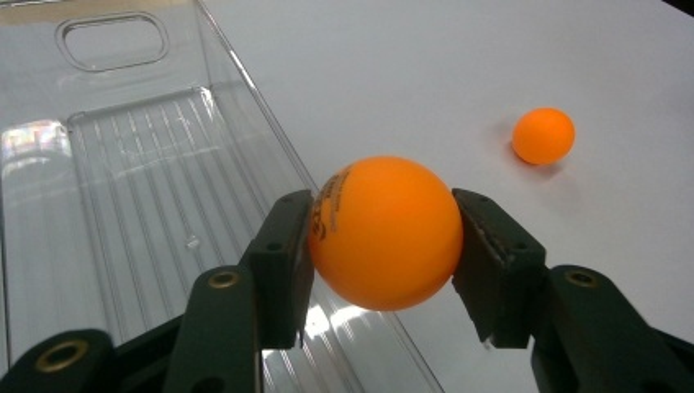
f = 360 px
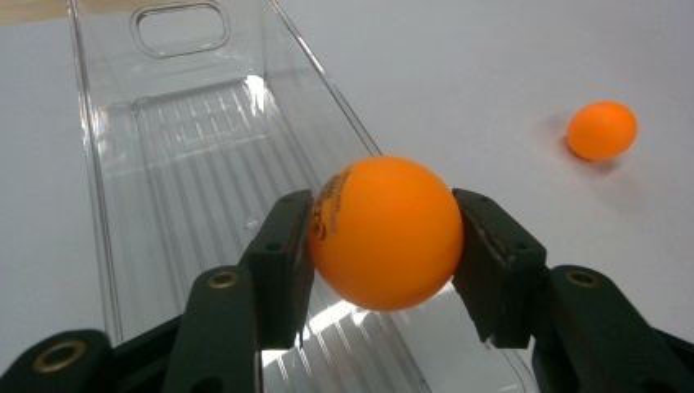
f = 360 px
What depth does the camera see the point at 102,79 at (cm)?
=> 24.2 cm
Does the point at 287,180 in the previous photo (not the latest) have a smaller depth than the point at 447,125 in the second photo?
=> yes
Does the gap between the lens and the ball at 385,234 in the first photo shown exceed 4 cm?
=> yes
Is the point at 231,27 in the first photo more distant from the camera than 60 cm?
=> no
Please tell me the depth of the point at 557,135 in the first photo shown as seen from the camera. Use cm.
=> 23.7 cm
